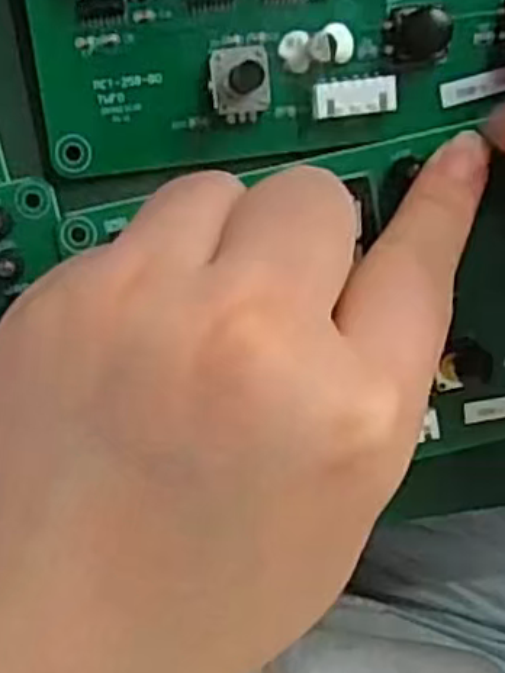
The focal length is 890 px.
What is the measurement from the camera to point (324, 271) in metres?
0.153

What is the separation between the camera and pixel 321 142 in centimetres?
21.0

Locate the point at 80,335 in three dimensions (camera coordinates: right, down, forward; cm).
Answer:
(-2.8, 0.0, 14.5)

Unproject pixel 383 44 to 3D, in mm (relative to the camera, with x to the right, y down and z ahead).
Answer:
(29, -65, 206)

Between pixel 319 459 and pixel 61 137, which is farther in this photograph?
pixel 61 137

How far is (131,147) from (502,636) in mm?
304

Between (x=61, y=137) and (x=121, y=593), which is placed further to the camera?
(x=61, y=137)

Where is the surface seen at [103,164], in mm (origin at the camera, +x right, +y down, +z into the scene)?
(-34, -39, 205)

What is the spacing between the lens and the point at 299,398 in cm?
13.9

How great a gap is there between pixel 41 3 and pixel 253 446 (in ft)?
0.378

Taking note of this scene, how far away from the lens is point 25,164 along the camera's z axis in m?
0.206

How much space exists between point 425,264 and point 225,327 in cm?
5.2

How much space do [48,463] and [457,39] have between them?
13.4 cm

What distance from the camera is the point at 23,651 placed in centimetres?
14.8

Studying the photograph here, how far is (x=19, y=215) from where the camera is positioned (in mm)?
202

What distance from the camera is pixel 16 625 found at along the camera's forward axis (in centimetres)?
14.8

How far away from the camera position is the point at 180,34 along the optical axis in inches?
7.91

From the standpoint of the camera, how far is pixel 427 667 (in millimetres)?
282

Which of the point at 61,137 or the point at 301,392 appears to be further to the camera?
the point at 61,137

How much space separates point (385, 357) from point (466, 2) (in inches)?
3.94

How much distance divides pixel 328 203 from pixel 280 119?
48 mm
